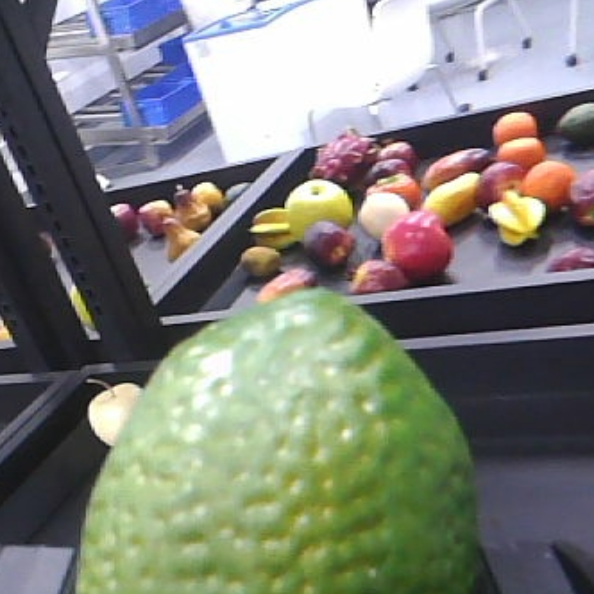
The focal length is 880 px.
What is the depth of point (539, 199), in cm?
128.4
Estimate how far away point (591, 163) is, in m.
1.440
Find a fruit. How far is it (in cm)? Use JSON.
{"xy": [276, 564], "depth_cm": 10.2}
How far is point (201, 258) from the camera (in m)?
1.452
